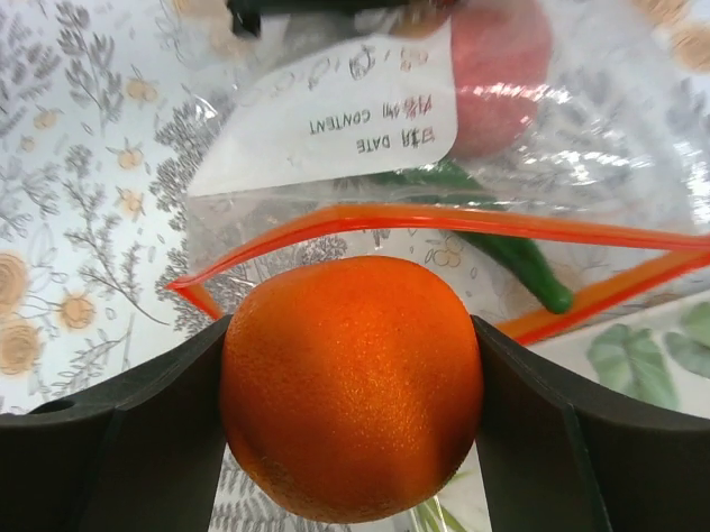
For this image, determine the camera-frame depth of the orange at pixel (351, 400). 9.3 cm
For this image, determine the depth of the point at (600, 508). 6.5 cm
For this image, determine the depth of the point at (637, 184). 21.9 cm
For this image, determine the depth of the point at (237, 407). 10.1 cm
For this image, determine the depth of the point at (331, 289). 10.5 cm
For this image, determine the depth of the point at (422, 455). 9.5 cm
